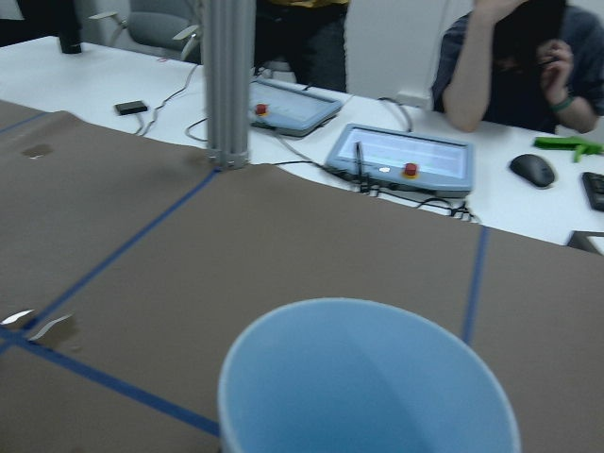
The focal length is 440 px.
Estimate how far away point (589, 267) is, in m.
0.55
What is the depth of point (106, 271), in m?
0.48
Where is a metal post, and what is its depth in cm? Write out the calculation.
Location: (227, 84)
Endpoints: (205, 85), (249, 85)
Span in the image = 249 - 205 = 44 px
Real span ≈ 6.2 cm
Distance = focal length · real span / span in the image = 440 · 6.2 / 44 = 62.0 cm
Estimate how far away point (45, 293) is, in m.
0.45
